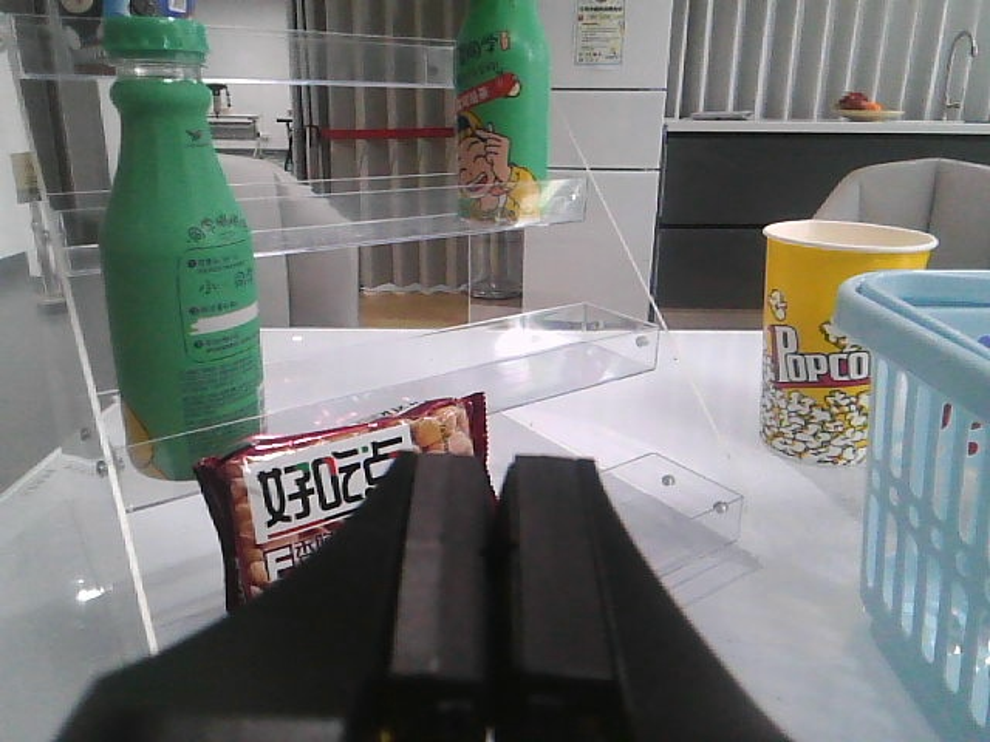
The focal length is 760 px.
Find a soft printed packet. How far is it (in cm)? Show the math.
Location: (280, 493)
Opposite edges: (218, 534), (484, 424)
Size in pixels = sqrt((484 - 218)^2 + (534 - 424)^2) = 288 px
Actual size ≈ 13.7 cm
Depth = focal length * actual size / size in pixels = 760 * 13.7 / 288 = 36.2 cm
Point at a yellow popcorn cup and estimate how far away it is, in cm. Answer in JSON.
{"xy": [815, 374], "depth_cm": 57.7}
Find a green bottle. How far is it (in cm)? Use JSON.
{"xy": [177, 255], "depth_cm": 32.9}
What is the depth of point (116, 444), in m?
0.370
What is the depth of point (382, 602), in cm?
7.6
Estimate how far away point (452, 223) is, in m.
0.498
